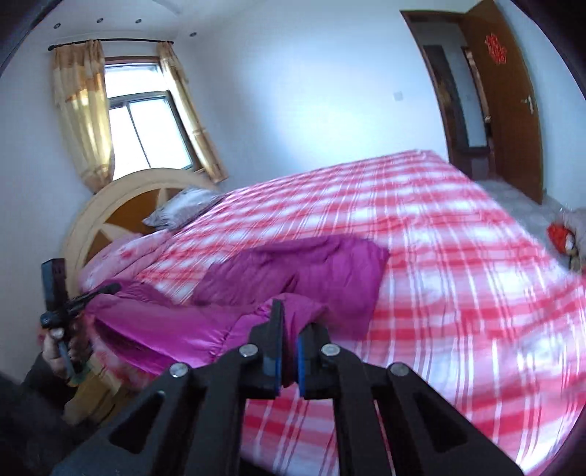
Operator: Given pixel <367, 133> and pixel <271, 139>, return the one farther from the camera. Tell me briefly.
Robot: pixel <271, 139>
Operator: what depth is pixel <383, 136> at
Round it. Tell me briefly.
Robot: 2.0 m or so.
Operator: Measure how far pixel <178, 291> and pixel <367, 133> are from each other. Round it. Answer in a sentence.
Robot: I get 2.3 m.
Operator: What depth does the camera see pixel <111, 212> at? Round it. Tell me briefly.
Robot: Looks like 1.2 m.
Operator: Depth ordering question: pixel <348, 109> in front of pixel <178, 291> relative to the camera?
Robot: nope
Operator: the depth at pixel <397, 244>? Round it. Tell me briefly.
Robot: Maybe 0.5 m.
Operator: Please compute the straight-line distance between pixel <348, 109> and pixel <271, 139>. Round it. Tell me briefly.
Robot: ~0.9 m
